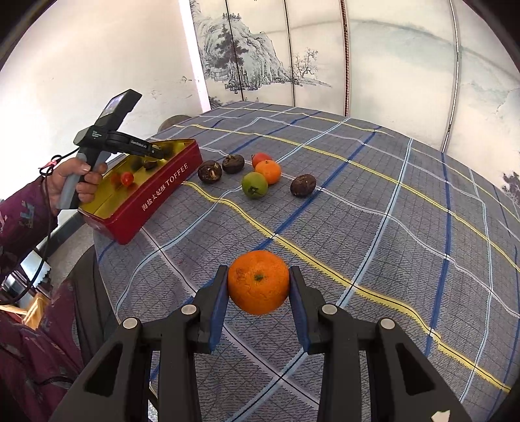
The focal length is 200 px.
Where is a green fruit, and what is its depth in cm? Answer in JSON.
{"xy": [255, 185], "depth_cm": 26.0}
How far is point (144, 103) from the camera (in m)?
1.34
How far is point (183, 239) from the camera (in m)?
0.24
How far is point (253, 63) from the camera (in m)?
1.11
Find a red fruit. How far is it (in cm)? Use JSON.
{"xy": [259, 157], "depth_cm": 31.6}
